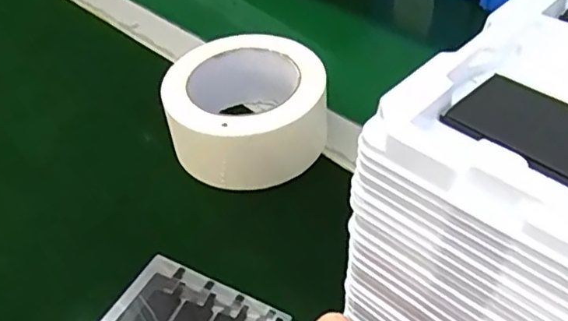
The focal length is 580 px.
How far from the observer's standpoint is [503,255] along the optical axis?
0.20 metres

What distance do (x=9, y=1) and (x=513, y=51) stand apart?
23.62 inches

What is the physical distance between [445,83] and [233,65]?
215 mm

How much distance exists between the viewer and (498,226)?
19.2 centimetres

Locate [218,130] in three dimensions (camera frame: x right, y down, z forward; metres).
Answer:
(-0.041, -0.019, 0.362)

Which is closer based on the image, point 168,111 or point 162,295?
point 162,295

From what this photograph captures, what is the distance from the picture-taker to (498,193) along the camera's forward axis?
190mm

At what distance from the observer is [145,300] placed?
0.33m

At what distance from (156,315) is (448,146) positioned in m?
0.20

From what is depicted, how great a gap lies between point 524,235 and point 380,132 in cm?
5.9

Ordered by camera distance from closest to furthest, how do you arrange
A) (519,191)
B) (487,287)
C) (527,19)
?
(519,191), (487,287), (527,19)

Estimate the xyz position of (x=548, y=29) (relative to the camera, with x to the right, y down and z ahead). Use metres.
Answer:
(0.115, -0.057, 0.260)

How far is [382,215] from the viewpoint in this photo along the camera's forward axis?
0.23 meters

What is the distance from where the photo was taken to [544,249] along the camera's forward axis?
182mm

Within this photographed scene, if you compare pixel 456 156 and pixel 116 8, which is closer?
pixel 456 156

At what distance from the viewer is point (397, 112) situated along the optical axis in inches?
8.38

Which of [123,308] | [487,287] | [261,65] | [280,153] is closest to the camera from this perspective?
[487,287]

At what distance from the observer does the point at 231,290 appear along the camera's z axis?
0.33m

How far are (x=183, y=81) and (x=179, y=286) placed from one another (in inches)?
5.80

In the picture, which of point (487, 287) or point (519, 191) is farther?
point (487, 287)

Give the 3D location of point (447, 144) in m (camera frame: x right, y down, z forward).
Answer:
(0.057, -0.005, 0.204)

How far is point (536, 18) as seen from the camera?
26.2 centimetres

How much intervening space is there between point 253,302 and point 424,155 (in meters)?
0.16
